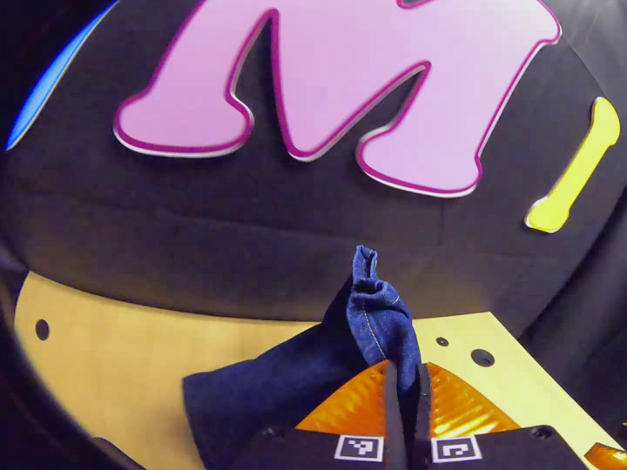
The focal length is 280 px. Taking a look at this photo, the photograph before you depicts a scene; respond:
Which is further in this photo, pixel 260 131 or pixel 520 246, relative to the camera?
pixel 520 246

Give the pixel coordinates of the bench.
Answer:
(114, 345)

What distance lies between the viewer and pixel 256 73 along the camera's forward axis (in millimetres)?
167

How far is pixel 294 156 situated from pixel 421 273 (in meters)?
0.266

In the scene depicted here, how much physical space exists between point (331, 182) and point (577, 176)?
36.3 centimetres

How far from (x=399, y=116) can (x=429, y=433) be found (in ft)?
0.765

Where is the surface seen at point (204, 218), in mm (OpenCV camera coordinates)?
(-110, -18, 261)

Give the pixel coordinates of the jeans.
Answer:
(367,315)

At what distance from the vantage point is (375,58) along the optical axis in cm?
16.4

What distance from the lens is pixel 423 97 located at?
189 mm

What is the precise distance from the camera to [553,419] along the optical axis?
0.256m

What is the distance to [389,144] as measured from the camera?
0.716 ft

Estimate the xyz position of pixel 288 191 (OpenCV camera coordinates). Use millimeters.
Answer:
(-24, -43, 250)

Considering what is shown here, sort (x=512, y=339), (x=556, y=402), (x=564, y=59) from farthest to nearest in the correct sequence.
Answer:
(x=512, y=339) → (x=556, y=402) → (x=564, y=59)

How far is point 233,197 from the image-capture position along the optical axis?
0.246 meters

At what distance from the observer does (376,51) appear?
0.160 m

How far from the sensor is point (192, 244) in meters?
0.287

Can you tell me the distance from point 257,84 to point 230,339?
41.1 centimetres
